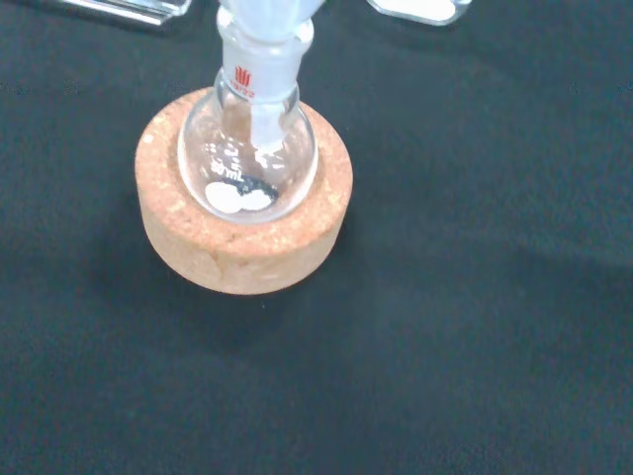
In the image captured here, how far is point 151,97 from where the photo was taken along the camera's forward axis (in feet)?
0.87

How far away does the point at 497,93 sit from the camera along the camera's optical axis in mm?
307

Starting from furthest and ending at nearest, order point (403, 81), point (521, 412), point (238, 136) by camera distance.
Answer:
point (403, 81) > point (521, 412) > point (238, 136)

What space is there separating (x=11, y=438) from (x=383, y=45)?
24.0 centimetres

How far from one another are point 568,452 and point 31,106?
0.25 meters

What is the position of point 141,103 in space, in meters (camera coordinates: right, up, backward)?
(-0.077, 0.058, -0.263)

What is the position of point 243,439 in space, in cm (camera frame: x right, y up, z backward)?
(-2.4, -6.5, -19.7)

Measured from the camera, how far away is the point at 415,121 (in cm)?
28.7

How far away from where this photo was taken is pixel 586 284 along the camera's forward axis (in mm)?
253

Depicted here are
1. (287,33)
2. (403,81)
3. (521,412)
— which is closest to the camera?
(287,33)

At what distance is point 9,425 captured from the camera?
187mm

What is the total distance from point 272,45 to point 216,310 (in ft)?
0.32

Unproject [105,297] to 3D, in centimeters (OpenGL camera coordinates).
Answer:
(-7.5, -2.1, -21.4)

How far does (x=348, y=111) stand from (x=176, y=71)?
0.264 ft

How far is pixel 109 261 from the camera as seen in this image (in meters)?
0.22

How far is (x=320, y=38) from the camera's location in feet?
1.00

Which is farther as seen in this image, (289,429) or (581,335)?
(581,335)

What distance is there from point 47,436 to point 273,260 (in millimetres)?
88

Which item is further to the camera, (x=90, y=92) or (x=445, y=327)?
(x=90, y=92)

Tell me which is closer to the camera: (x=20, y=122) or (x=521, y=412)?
(x=521, y=412)

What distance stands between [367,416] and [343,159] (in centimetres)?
9.3

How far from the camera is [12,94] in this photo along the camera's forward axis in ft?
0.83

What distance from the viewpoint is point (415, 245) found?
24.9 centimetres
